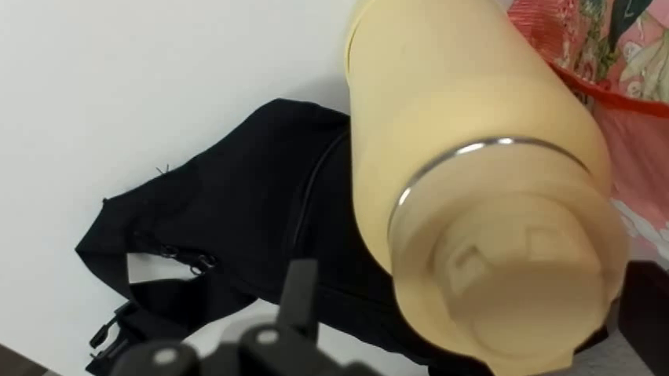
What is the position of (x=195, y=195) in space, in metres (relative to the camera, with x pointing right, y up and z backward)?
(-0.091, -0.006, -0.385)

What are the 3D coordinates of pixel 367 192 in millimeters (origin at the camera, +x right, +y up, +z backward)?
(11, -2, -191)

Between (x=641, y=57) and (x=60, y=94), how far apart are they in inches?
13.12

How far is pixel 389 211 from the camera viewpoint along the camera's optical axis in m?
0.18

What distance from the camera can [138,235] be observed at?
1.329ft

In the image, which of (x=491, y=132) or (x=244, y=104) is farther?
(x=244, y=104)

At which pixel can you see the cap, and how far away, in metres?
(520, 281), 0.135 metres

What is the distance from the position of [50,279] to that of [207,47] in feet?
0.79

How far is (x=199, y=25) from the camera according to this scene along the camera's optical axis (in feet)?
1.17

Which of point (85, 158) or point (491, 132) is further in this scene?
point (85, 158)

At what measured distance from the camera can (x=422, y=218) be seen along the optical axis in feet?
0.52

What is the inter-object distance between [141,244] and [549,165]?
322mm

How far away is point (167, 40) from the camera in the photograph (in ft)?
1.18

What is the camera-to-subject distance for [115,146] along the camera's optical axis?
0.40 m

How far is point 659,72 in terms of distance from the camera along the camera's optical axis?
220 millimetres

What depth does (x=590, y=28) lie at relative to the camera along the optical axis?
0.902ft

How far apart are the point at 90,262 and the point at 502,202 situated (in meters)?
0.36

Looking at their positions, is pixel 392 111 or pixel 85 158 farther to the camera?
pixel 85 158
